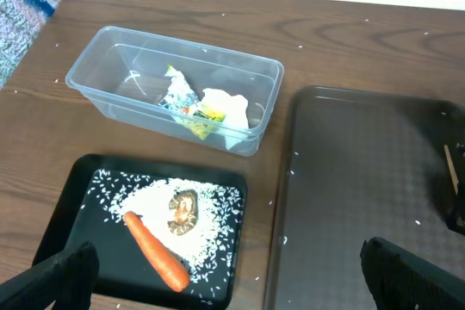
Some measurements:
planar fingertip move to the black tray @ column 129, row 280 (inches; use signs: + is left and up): (5.5, -9.9)
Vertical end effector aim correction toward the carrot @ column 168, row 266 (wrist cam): down
